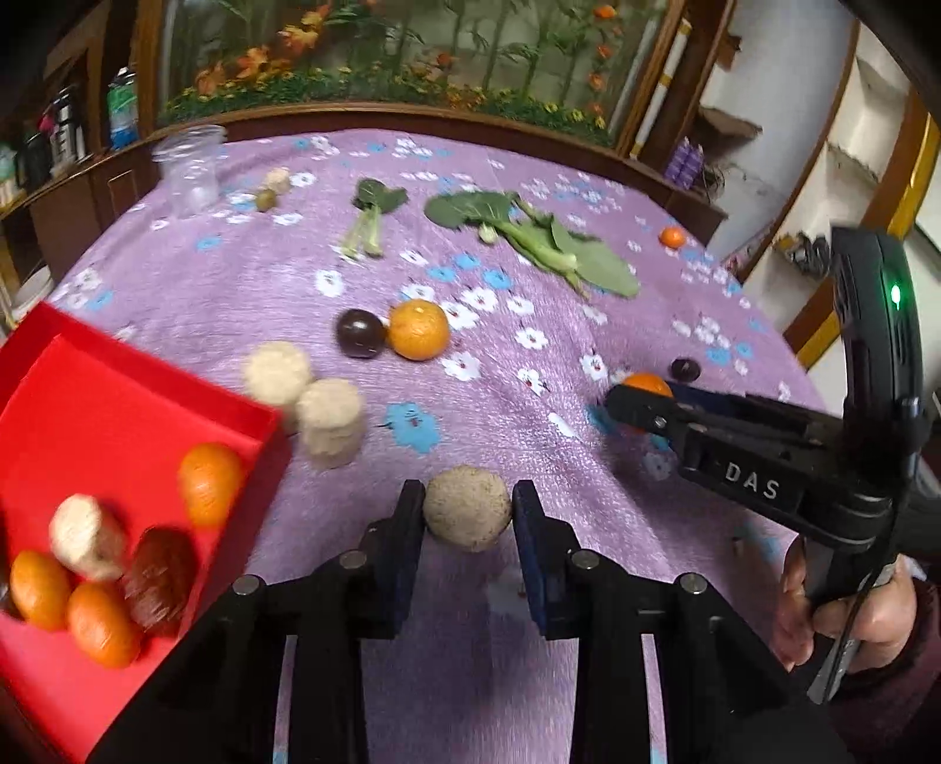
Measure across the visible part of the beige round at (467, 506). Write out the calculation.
Real size ≈ 2.9 cm
Edges: (462, 549), (472, 467)
Apparent size = √((472 − 462)² + (549 − 467)²) = 83 px
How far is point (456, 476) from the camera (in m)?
0.121
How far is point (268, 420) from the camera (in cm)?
12.3
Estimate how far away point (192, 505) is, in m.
0.095
